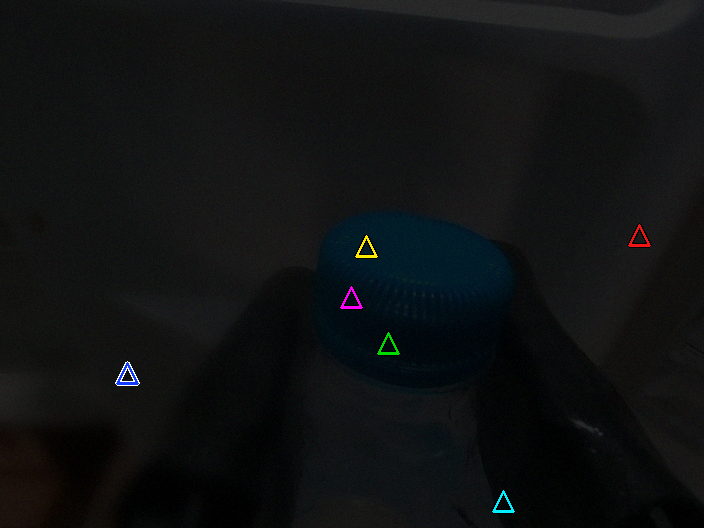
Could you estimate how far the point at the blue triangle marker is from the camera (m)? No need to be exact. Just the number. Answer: 0.39
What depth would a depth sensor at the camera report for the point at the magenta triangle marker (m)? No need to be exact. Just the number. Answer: 0.06
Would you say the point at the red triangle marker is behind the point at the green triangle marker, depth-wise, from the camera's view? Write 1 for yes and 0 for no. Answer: 1
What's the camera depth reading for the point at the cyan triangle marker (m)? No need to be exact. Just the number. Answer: 0.07
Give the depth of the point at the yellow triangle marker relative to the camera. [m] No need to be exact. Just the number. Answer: 0.07
